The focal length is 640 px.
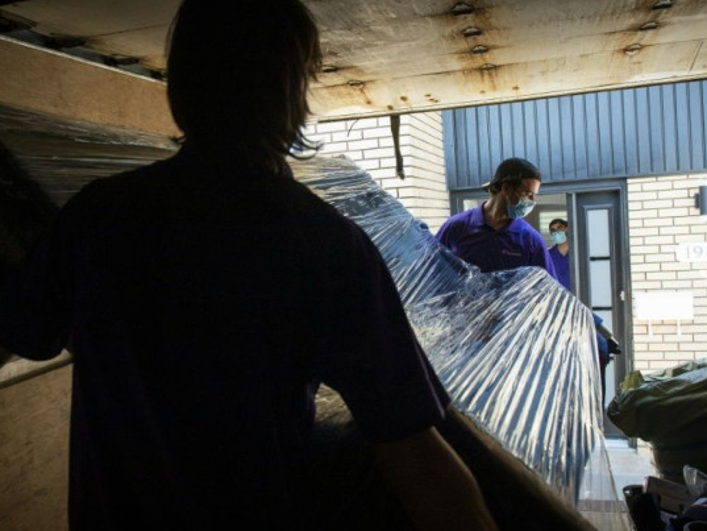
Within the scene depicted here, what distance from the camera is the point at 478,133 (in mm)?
6715

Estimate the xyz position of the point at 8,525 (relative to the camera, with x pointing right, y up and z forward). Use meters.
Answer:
(-1.04, -0.78, 1.91)

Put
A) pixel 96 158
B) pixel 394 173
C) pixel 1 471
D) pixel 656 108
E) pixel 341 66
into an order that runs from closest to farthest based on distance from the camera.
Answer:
1. pixel 96 158
2. pixel 1 471
3. pixel 341 66
4. pixel 394 173
5. pixel 656 108

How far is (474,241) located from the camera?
13.4 feet

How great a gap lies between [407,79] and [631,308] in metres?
4.29

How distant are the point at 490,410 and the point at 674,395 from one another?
2142 mm

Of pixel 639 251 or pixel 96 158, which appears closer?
pixel 96 158

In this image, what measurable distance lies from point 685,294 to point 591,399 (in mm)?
4973

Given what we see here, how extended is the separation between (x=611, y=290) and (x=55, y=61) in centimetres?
569

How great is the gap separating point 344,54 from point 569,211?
14.6ft

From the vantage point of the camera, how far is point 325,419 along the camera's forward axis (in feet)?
4.02

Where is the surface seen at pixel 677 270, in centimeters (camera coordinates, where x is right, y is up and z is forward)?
(313, -5, 621)

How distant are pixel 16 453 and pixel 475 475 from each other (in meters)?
1.54

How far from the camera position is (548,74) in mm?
3159

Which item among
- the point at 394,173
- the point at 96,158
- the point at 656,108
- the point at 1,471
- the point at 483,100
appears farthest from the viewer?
the point at 656,108

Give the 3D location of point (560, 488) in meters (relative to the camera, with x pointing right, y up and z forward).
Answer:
(0.40, -0.43, 1.23)

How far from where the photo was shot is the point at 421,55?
108 inches

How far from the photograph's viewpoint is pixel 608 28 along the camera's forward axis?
2487 millimetres

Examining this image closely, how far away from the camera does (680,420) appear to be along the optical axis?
301 centimetres

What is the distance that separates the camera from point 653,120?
20.4 ft

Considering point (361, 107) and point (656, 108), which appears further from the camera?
point (656, 108)

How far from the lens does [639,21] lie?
243 centimetres

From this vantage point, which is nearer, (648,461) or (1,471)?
(1,471)
